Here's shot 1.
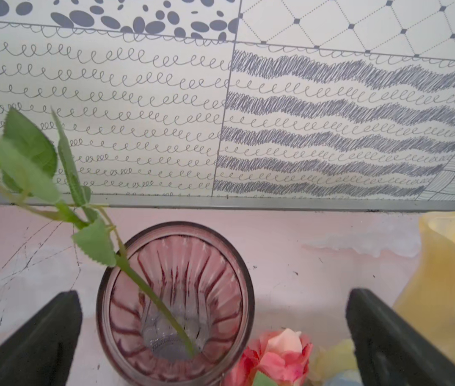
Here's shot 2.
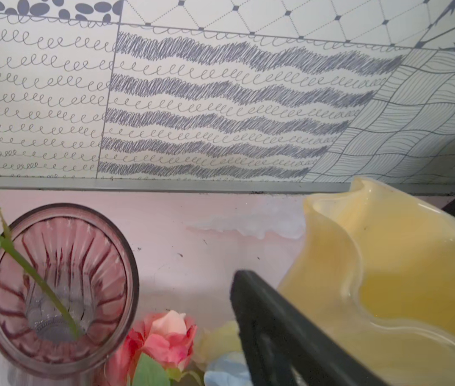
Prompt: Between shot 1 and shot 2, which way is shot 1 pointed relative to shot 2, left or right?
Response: Left.

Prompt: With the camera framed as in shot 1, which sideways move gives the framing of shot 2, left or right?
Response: Right.

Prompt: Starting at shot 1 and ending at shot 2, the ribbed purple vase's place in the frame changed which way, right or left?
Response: Left.

